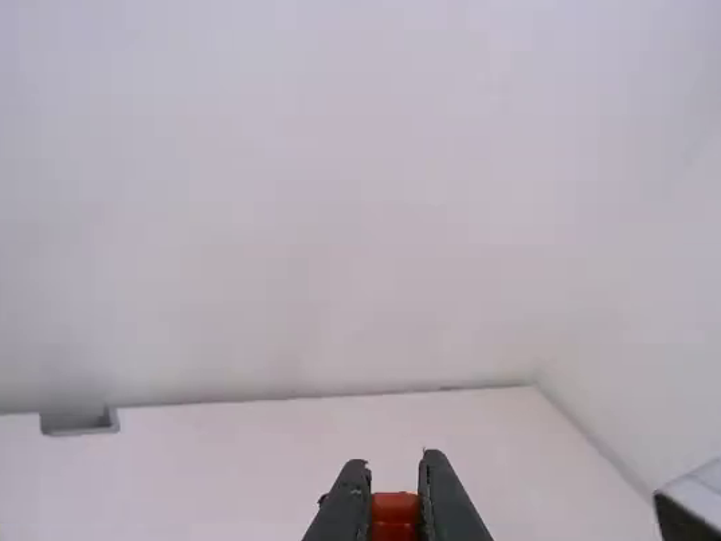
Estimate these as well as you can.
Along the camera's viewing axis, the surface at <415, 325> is 74.1 centimeters out.
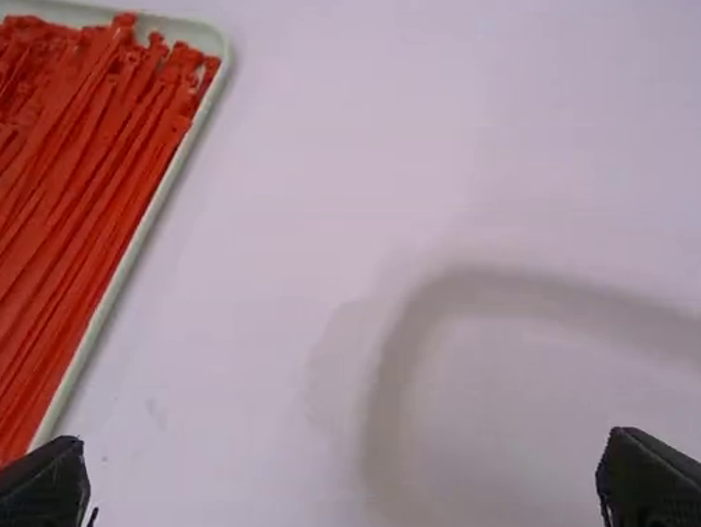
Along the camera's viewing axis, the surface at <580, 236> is 29.9 centimeters out.
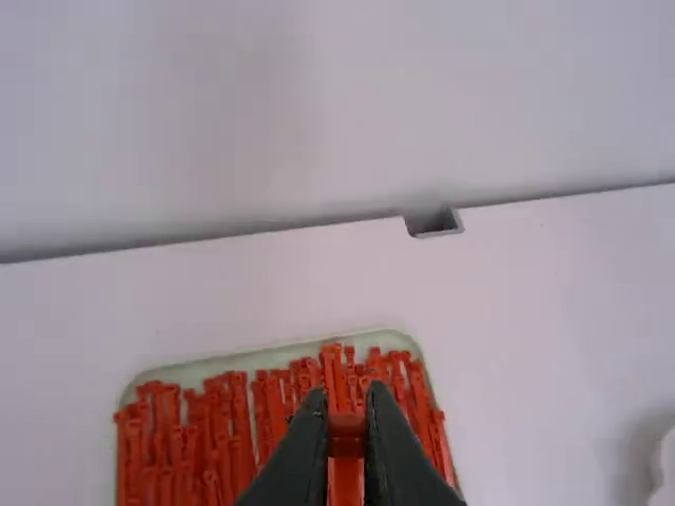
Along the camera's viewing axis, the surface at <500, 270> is 44.7 centimeters out.
